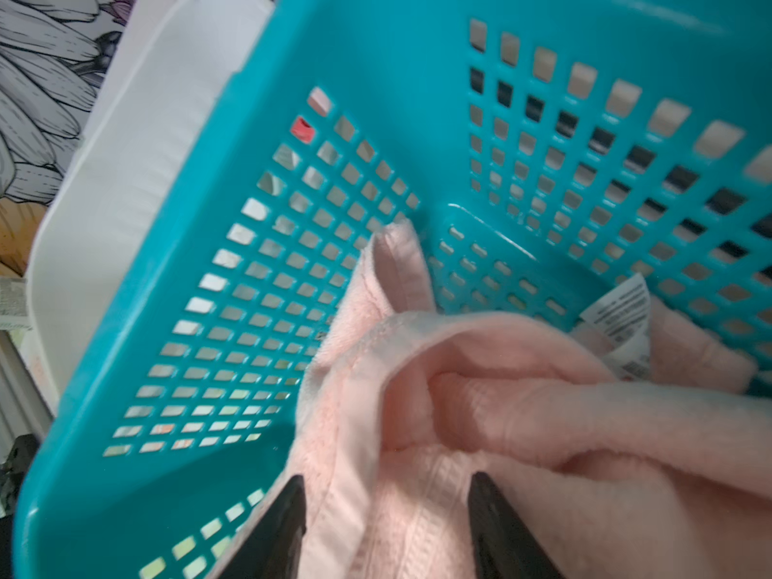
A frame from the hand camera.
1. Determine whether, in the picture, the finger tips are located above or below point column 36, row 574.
In the picture, the finger tips are above point column 36, row 574.
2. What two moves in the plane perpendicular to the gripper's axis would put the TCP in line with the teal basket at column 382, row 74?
Move 0.003 meters to the left and 0.104 meters up.
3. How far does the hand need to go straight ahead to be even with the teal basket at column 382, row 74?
Still 0.071 meters.
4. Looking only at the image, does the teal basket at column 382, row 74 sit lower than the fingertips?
No.
